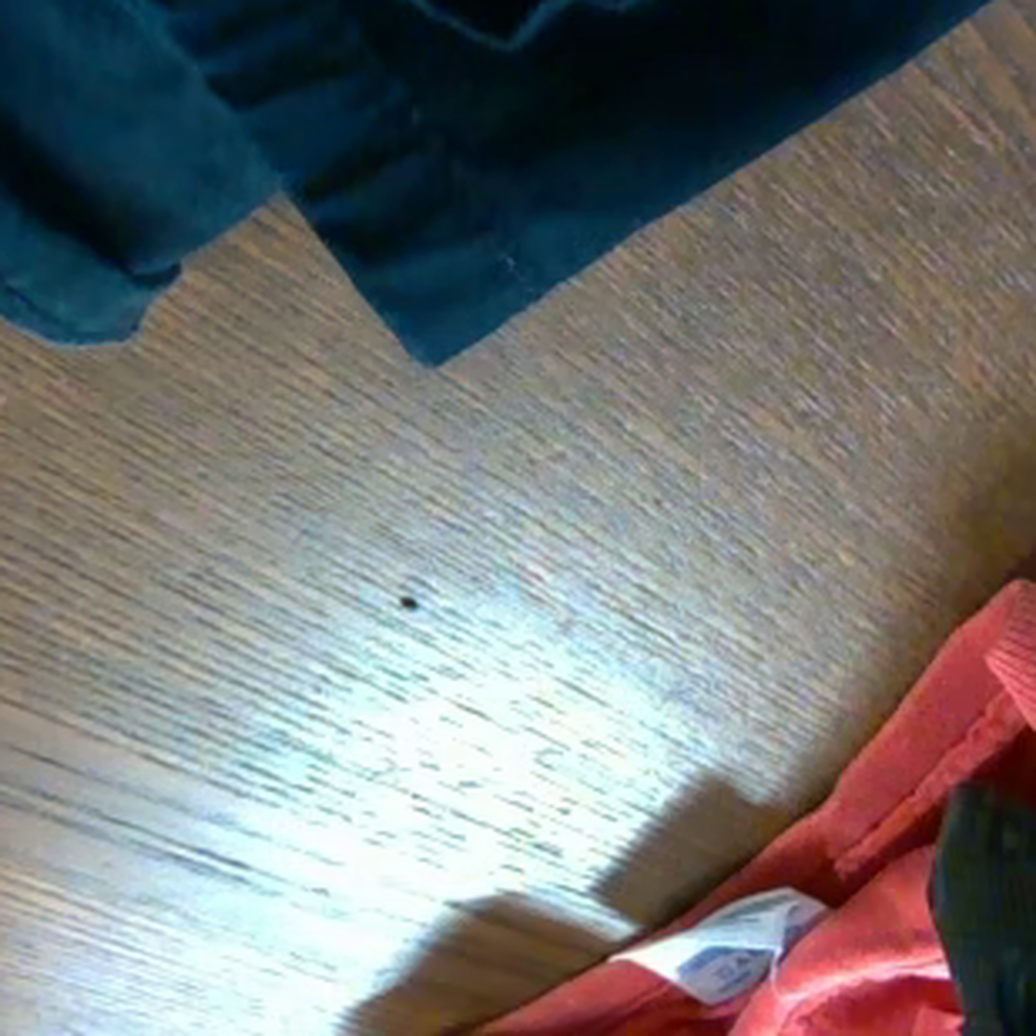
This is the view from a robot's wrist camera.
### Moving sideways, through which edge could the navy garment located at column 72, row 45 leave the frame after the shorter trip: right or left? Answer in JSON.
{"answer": "left"}

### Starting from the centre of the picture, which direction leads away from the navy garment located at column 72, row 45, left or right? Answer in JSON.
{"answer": "right"}

